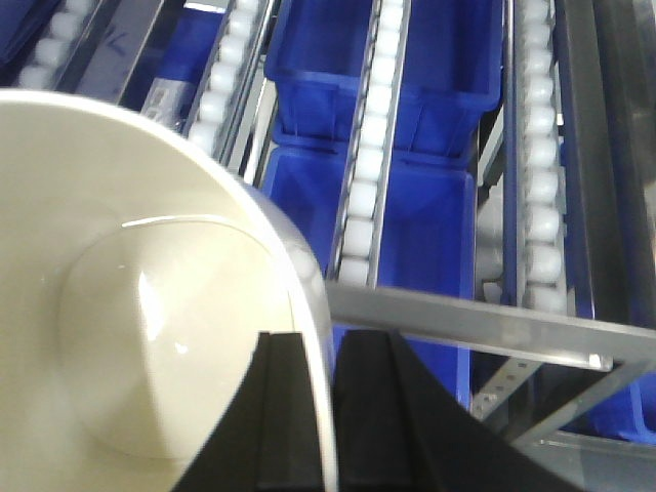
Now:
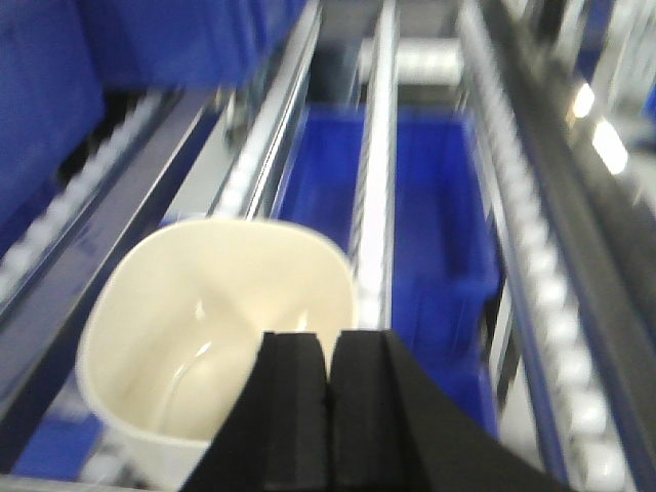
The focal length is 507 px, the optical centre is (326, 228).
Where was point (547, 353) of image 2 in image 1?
[525, 176]
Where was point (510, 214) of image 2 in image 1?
[523, 41]
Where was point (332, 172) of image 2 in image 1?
out of view
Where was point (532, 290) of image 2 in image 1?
[526, 119]
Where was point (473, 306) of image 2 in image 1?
[470, 120]
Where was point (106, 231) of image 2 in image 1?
[133, 31]
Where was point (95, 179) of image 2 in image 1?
out of view
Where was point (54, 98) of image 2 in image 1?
out of view
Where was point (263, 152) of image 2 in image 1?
out of view
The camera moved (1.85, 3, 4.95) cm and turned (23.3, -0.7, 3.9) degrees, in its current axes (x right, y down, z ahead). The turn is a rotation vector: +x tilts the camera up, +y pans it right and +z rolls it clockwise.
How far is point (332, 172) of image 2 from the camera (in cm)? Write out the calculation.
In image 1: out of view, so can't triangulate
Estimated depth ≈ 113.3 cm
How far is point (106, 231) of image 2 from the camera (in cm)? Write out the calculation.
In image 1: (133, 31)
Lens distortion: small
With the camera's turn undone = (133, 31) rotated by (-23.3, 0.7, -3.9) degrees = (147, 259)
Disparity in x = 147 − 106 = 41 px
Pixels from centre = 147 − 326 = -179 px
Depth = (focal length × move right − pixels from centre × move ahead) / disparity = (507 × 1.85 − (-179) × 4.95) / 41 = (937.95 − (-886.05)) / 41 = 1824 / 41 = 44.5 cm
